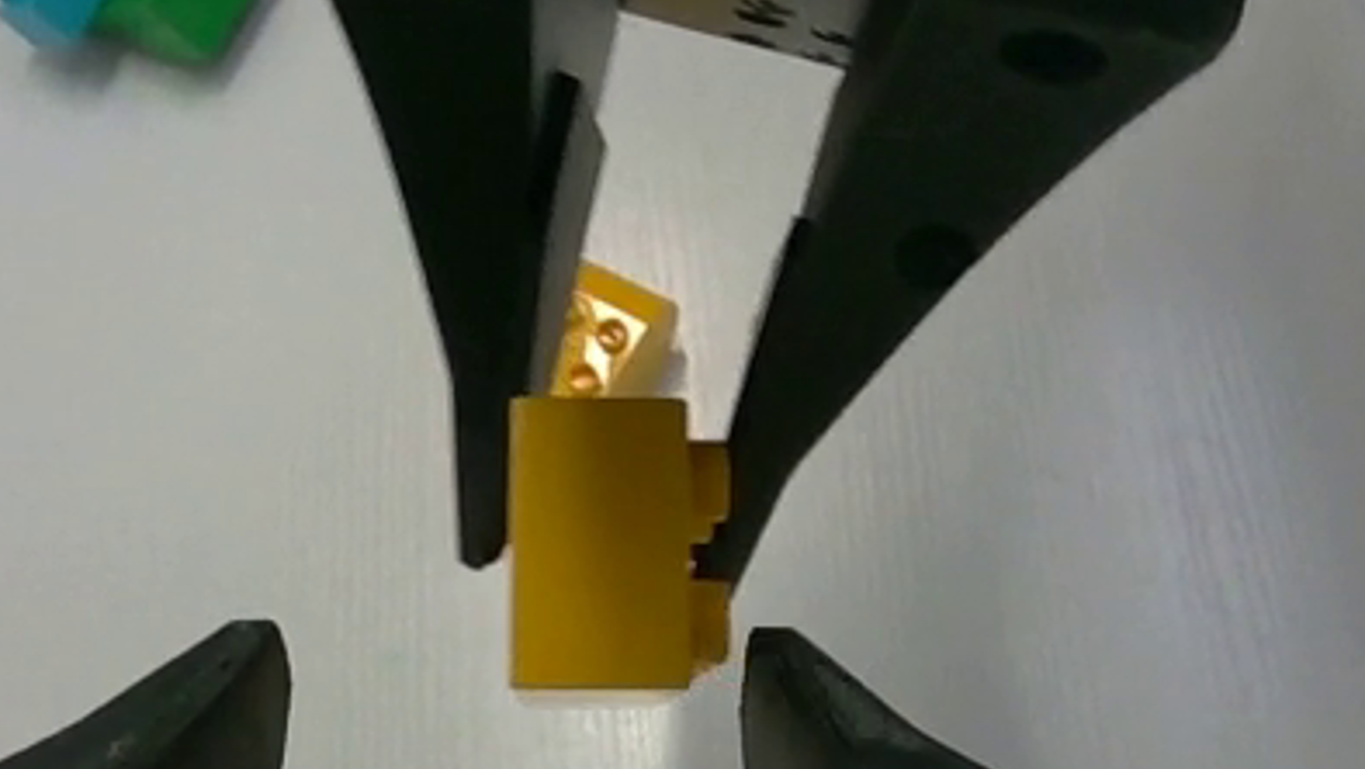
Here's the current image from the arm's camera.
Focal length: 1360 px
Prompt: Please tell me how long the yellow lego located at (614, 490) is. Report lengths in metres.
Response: Approximately 0.03 metres

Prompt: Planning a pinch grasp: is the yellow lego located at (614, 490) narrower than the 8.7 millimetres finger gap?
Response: No

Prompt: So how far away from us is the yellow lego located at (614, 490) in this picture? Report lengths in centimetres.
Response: Approximately 15 centimetres

